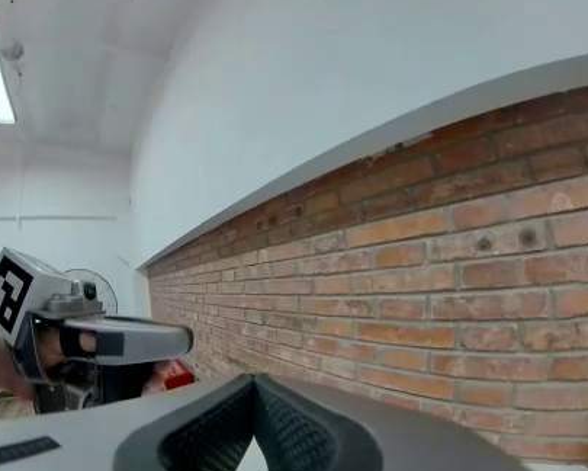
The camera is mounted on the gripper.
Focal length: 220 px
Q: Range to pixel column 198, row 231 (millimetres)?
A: Approximately 975 millimetres.
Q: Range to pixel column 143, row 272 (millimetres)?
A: Approximately 2293 millimetres.
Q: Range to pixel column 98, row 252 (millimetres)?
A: Approximately 2014 millimetres.
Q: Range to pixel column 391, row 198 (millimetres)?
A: Approximately 505 millimetres.
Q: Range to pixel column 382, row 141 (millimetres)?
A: Approximately 443 millimetres.
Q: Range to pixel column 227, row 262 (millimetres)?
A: Approximately 974 millimetres.
